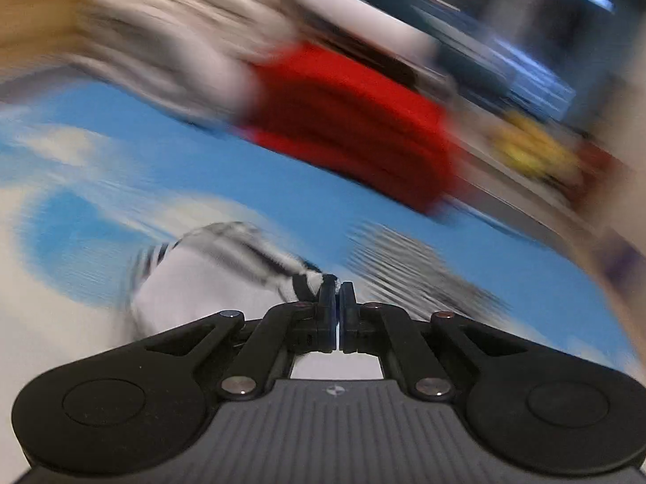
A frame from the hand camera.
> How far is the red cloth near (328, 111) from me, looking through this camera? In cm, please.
Its depth is about 69.2cm.
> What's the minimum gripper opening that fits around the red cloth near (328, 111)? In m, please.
Around 0.257m, I'd say.
